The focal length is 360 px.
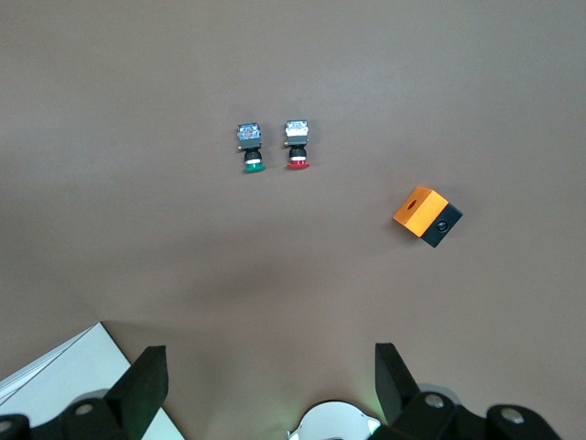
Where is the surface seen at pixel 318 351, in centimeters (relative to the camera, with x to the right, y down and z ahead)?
(4.5, 25.3, 68.9)

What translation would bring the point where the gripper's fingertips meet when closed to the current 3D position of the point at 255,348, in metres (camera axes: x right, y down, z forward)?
(-0.068, 0.188, 0.524)

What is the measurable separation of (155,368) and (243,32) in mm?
575

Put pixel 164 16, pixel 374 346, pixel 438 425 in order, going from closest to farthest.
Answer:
pixel 438 425
pixel 164 16
pixel 374 346

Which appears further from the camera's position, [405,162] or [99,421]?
[405,162]

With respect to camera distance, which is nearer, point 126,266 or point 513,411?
point 513,411

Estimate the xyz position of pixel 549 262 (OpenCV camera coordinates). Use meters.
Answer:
(0.470, 0.076, 0.647)

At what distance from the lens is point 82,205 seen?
638 millimetres

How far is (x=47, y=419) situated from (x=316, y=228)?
0.488m

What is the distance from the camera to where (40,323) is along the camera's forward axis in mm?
681

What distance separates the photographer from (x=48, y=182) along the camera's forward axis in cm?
63.1

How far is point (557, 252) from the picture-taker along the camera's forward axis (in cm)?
64.3

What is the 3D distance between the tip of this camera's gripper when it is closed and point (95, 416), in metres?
0.079

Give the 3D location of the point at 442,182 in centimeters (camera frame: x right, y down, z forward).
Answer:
(25.9, -6.8, 62.2)

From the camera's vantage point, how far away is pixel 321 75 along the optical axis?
59.1 centimetres

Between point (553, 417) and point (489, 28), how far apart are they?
29.60 inches

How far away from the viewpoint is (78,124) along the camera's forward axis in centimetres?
61.1

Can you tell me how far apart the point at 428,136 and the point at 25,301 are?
0.806 m

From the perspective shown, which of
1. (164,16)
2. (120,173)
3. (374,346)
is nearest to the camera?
(164,16)

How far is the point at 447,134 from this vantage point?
60.6cm

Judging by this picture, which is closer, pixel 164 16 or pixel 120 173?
pixel 164 16

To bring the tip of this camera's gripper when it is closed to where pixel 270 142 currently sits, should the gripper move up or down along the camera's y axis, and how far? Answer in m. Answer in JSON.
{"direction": "up", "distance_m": 0.196}

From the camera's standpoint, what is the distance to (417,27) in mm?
573

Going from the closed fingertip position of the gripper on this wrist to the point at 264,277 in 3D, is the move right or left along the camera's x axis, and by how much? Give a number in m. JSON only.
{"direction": "left", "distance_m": 0.047}

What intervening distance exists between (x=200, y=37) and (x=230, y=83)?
0.288 ft

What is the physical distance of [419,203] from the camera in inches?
22.13

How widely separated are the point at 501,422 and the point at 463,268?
61.5 cm
